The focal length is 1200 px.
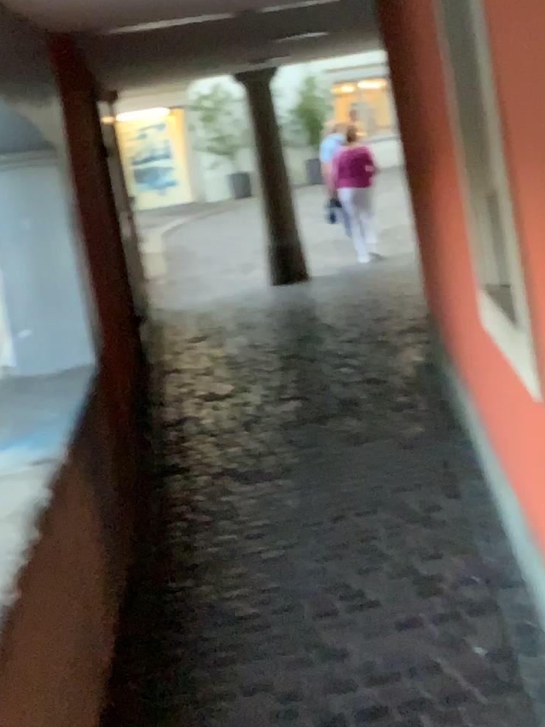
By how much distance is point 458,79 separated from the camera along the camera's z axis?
2983mm

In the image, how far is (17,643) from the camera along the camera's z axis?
2.32 meters

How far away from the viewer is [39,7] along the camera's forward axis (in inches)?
158

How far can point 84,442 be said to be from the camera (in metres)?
3.94

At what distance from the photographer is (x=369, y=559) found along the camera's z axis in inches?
153

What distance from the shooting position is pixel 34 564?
2.69 m

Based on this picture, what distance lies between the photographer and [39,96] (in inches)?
171

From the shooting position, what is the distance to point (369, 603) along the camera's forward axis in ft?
11.6

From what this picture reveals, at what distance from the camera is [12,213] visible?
456 cm
